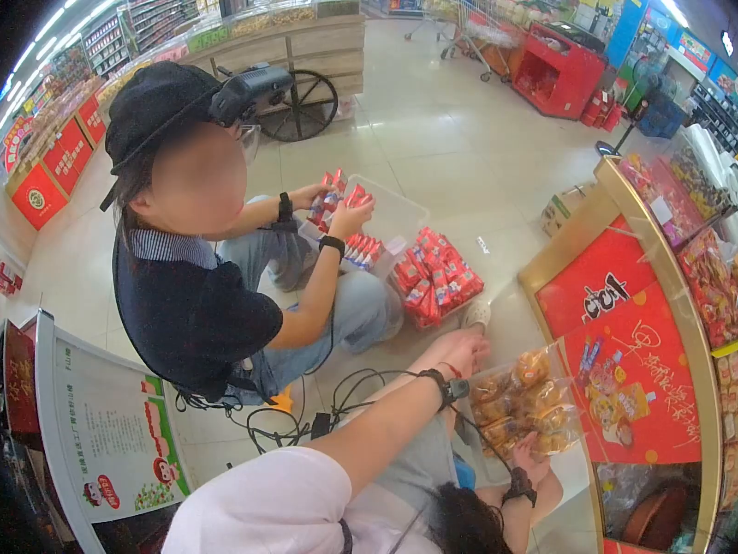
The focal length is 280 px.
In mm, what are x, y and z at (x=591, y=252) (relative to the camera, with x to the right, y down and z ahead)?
(755, -85, 746)

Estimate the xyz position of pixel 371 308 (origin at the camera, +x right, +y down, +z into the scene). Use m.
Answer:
(0.006, 0.072, 0.641)

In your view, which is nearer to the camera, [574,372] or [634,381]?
[634,381]

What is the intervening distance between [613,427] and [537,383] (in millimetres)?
575

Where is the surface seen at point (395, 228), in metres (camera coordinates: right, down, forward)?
(0.091, -0.167, 0.971)

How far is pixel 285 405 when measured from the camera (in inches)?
34.79

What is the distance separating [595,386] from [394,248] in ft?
3.122

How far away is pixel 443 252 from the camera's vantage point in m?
1.057

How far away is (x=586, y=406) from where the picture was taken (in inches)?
32.33

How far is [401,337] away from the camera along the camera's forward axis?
103.2 cm

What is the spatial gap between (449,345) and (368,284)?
225mm

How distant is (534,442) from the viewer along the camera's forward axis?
0.535 meters

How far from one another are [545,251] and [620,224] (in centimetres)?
52.3

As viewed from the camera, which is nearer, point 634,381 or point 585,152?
point 634,381

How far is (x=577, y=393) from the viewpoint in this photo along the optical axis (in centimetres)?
86.8

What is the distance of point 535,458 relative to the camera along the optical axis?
51.0cm

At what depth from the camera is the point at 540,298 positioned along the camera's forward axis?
1.097m

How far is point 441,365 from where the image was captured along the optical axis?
51.0 centimetres

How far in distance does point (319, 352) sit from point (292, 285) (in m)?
0.577

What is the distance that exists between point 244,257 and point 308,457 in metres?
0.619

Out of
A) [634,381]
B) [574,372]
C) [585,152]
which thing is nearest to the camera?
[634,381]

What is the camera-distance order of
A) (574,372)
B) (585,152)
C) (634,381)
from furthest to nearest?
1. (585,152)
2. (574,372)
3. (634,381)
